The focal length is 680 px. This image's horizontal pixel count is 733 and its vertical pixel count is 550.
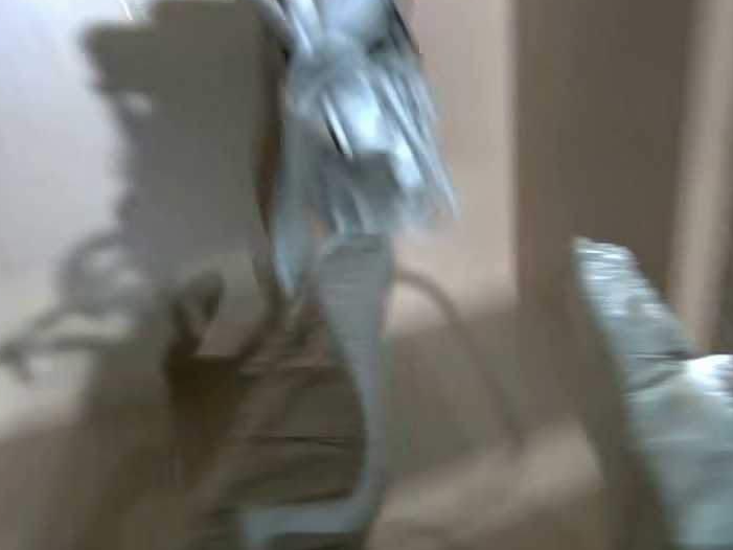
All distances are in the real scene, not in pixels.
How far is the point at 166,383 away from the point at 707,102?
0.25 metres

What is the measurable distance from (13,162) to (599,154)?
220 mm

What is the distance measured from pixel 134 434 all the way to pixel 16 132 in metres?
0.13

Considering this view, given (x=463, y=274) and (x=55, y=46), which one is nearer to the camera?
(x=55, y=46)

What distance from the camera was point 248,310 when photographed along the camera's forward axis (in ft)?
1.02

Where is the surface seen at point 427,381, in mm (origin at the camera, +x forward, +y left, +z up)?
(304, -28, -49)

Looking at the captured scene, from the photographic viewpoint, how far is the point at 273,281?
312 mm

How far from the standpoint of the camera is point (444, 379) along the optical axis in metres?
0.30

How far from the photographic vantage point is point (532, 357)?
0.31 metres

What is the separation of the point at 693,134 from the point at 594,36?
2.25 inches

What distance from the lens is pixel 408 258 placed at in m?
0.33

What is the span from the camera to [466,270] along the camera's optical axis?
338 mm

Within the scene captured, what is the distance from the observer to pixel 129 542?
0.24m

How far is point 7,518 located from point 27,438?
4.5 centimetres

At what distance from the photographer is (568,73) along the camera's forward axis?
0.860 feet

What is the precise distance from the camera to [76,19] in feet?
0.82

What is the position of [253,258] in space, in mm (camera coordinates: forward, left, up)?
(304, 49, 7)

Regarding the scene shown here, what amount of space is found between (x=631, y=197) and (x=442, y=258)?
0.11 meters

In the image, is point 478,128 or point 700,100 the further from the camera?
point 478,128

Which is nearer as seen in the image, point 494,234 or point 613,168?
point 613,168

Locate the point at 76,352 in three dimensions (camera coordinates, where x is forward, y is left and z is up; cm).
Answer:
(29.5, 12.2, -3.3)
